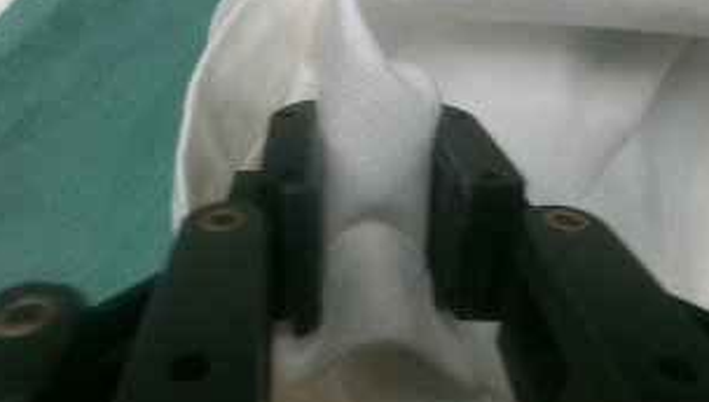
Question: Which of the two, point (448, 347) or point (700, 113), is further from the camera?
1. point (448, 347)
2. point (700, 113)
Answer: 2

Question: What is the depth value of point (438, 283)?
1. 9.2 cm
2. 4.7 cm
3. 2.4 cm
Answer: 1

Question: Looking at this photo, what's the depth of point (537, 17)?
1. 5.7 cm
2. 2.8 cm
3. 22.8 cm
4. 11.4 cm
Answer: 4

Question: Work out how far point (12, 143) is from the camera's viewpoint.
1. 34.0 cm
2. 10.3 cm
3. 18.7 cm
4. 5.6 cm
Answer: 2

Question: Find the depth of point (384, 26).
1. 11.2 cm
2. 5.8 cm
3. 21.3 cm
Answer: 1

